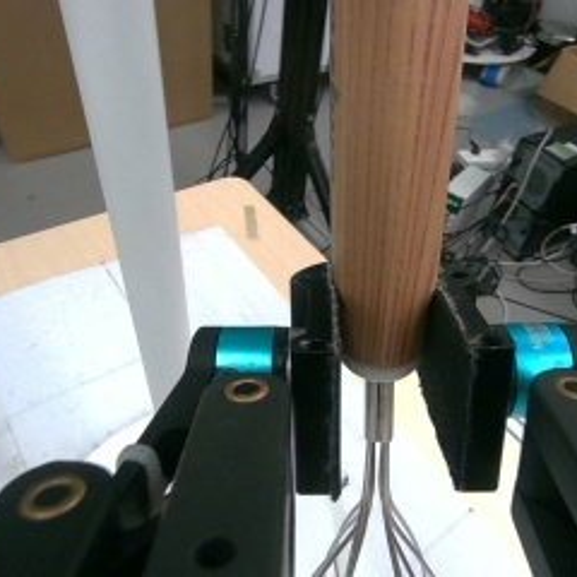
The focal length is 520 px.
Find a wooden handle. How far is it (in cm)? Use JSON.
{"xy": [397, 56], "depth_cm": 7.3}
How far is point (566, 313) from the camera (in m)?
1.50
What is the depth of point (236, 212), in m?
0.64
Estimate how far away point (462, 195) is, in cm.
160.9
